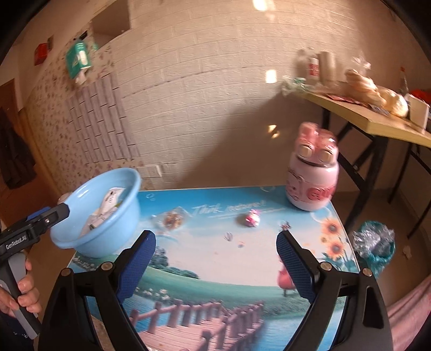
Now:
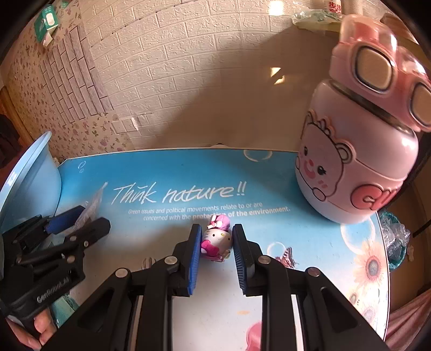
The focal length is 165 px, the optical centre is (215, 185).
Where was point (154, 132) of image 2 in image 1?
[175, 179]
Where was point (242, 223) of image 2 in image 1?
[265, 215]
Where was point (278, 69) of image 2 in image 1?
[274, 126]
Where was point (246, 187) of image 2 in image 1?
[265, 202]
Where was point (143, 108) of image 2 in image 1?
[167, 158]
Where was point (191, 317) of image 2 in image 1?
[253, 251]
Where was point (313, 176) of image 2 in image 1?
[292, 191]
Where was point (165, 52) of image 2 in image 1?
[188, 113]
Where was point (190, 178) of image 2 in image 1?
[238, 201]
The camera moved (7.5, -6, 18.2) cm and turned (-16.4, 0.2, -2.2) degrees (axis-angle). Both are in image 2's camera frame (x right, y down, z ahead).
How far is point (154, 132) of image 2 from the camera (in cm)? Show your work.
In image 1: (175, 179)
Lens distortion: too large to triangulate
Depth ≈ 82.3 cm
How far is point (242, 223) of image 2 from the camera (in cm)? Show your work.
In image 1: (265, 215)
Lens distortion: small
Corrected for the turn = (265, 215) rotated by (16.4, -0.2, 2.2) degrees = (263, 169)
Parallax in y = 169 - 223 = -54 px
Pixels from centre = 169 - 185 = -16 px
Depth = (focal length * move down - pixels from centre * move ahead) / parallax = (165 * (-6) - (-16) * 18.2) / (-54) = (-990 - (-291.2)) / (-54) = -698.8 / (-54) = 12.9 cm
